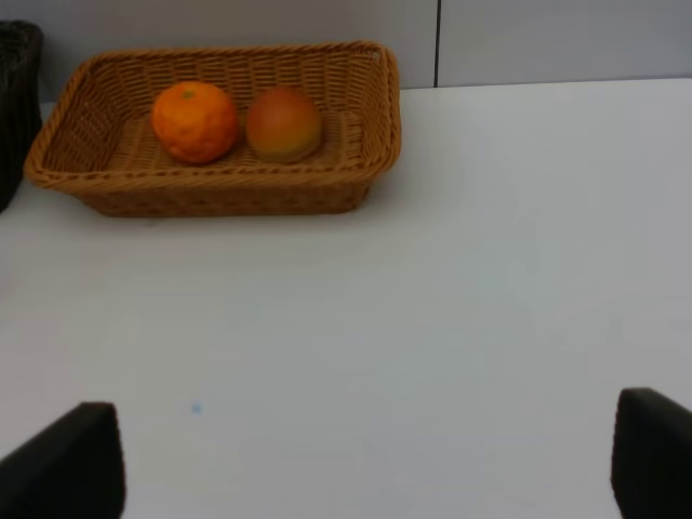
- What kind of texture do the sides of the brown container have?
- a woven wicker texture
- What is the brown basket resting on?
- a white table
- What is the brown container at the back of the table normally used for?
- holding or carrying things
- The tan basket at <215, 198>, length end to end?
- 30.0 cm
